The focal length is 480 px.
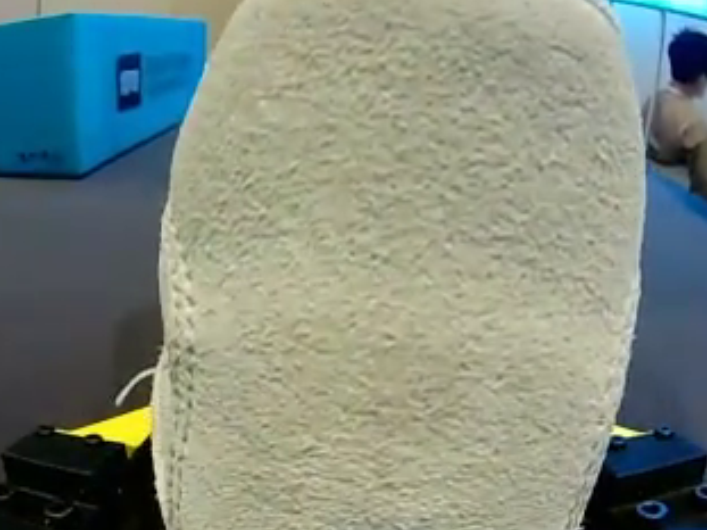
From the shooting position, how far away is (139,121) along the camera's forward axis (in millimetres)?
457

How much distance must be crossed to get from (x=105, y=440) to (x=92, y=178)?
13.84 inches

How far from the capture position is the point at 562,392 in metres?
0.051

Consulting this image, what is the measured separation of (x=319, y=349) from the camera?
1.95 inches

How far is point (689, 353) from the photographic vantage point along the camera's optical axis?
18.7cm

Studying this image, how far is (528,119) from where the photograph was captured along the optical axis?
4.6 cm

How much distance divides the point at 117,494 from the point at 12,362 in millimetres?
128

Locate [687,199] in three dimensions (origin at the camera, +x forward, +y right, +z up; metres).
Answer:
(0.440, 0.373, 0.066)

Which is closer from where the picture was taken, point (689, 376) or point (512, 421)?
point (512, 421)

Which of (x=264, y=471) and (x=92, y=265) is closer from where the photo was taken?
(x=264, y=471)

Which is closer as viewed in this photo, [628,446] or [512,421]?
[512,421]

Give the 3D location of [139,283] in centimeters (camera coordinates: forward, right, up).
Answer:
(22.0, -10.5, -1.0)

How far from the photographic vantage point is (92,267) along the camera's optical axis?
229 mm

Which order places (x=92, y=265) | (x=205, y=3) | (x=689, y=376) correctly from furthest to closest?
(x=205, y=3) > (x=92, y=265) > (x=689, y=376)

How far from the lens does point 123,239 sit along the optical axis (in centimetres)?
26.2

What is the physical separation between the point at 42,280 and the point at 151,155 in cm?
25.5

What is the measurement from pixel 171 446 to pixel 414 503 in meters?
0.030

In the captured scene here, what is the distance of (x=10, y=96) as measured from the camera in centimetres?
32.1

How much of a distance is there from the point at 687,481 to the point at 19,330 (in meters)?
0.228

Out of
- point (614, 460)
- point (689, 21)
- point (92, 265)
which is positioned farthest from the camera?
point (689, 21)

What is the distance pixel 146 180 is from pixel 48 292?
18.4 centimetres

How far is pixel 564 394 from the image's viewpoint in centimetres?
5.1

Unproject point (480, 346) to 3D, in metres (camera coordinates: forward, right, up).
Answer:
(0.050, 0.013, -0.009)
